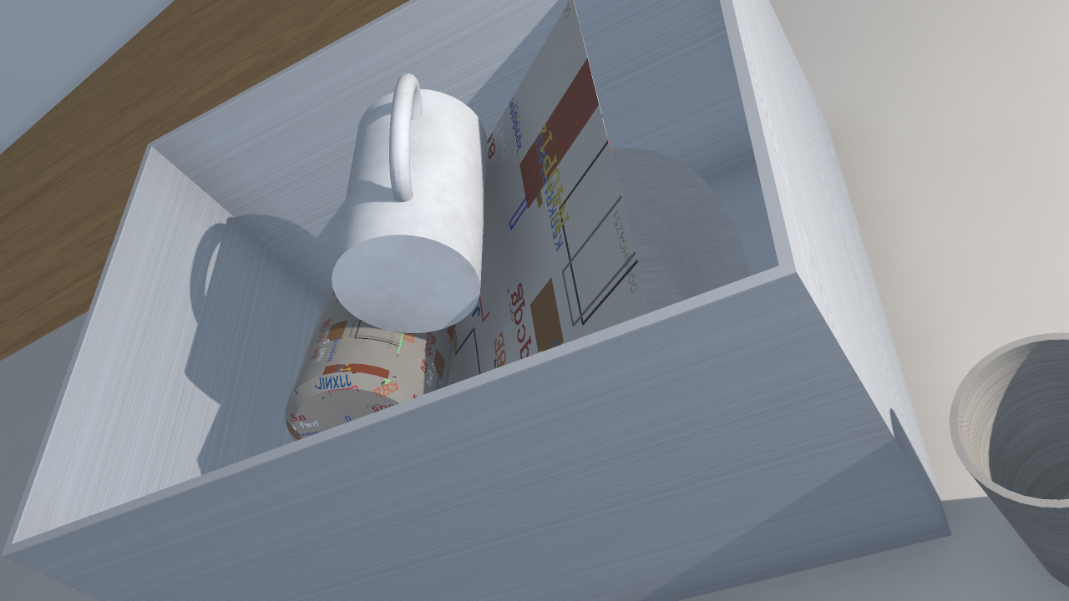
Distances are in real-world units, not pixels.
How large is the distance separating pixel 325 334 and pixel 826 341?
0.952 feet

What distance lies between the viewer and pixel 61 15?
3596 mm

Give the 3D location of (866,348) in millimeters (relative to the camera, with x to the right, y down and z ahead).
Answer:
(143, 21, 435)

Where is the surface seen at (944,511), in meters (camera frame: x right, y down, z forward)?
(0.198, 0.102, 0.488)

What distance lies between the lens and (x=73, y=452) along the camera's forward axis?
0.539 metres

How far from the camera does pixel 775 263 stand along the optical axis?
62.7 cm

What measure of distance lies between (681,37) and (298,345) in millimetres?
350

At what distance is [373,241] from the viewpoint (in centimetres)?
49.5

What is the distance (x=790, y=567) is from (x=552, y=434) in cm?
17.3

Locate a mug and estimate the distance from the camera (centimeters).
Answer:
(414, 214), 50.1 centimeters

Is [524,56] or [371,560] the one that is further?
[524,56]

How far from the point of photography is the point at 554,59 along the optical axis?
536 millimetres

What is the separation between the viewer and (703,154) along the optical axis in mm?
687

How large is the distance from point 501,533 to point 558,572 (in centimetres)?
5.0

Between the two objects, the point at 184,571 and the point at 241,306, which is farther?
the point at 241,306

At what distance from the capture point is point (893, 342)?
554 mm

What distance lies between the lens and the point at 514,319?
54.4 centimetres

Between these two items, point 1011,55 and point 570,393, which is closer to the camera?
point 570,393
